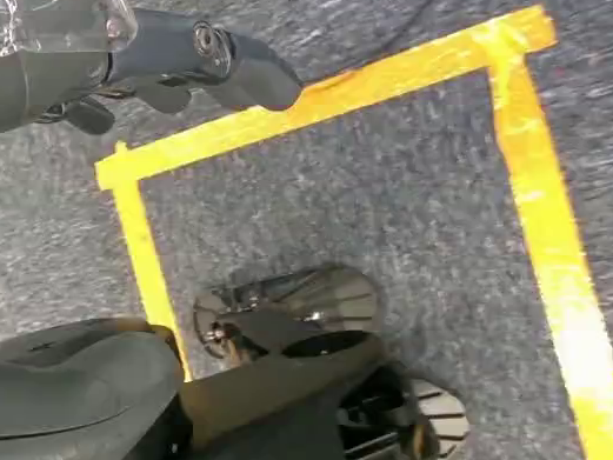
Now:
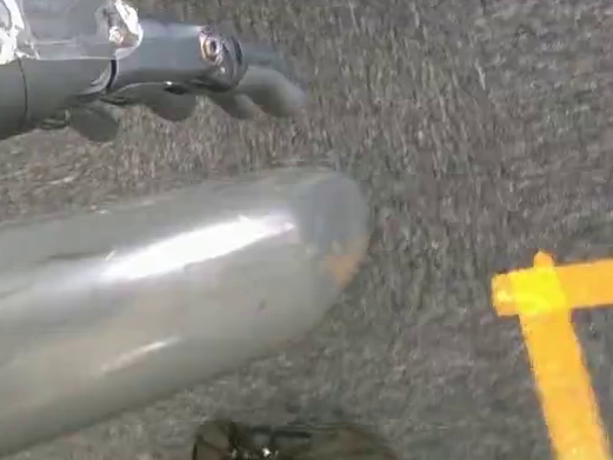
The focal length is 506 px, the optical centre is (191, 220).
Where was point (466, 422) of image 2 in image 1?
[486, 193]
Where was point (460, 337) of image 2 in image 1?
[467, 112]
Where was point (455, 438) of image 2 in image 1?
[478, 210]
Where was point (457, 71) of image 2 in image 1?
out of view
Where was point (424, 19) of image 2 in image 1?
out of view
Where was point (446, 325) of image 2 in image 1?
[452, 105]
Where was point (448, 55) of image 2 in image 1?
out of view
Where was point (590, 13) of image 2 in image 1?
out of view
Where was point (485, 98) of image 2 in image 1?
out of view
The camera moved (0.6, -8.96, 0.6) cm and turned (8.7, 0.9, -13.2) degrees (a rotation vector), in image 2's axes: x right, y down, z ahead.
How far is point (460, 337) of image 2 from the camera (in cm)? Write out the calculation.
Same point in image 1: (467, 112)
Lens distortion: small
Corrected for the turn = (467, 112) rotated by (-8.7, -0.9, 13.2) degrees = (462, 253)
Parallax in y = 253 − 337 = -84 px
Pixels from centre = 253 − 220 = 33 px
Depth = (focal length × move down − pixels from centre × move ahead) ÷ parallax = (506 × (-8.96) − 33 × 0.6) ÷ (-84) = (-4533.76 − 19.8) ÷ (-84) = -4553.56 ÷ (-84) = 54.2 cm
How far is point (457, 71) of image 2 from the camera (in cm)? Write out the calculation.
Same point in image 1: out of view, so can't triangulate
Estimated depth ≈ 58.3 cm
